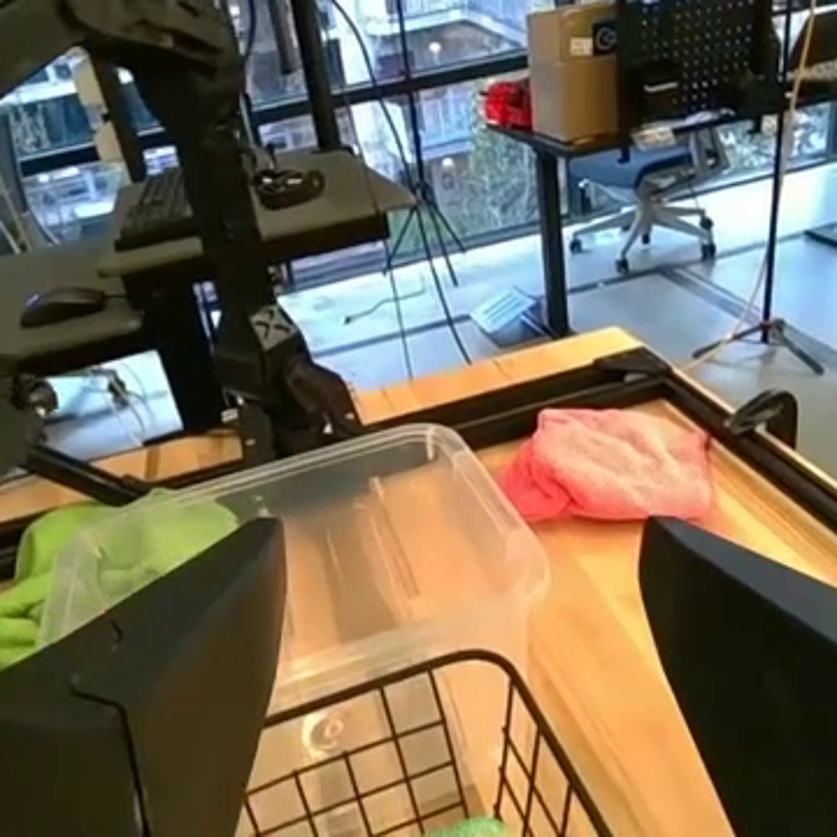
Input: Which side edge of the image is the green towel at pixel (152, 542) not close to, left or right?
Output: right
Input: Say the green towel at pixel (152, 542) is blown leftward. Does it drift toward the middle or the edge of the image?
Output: the edge
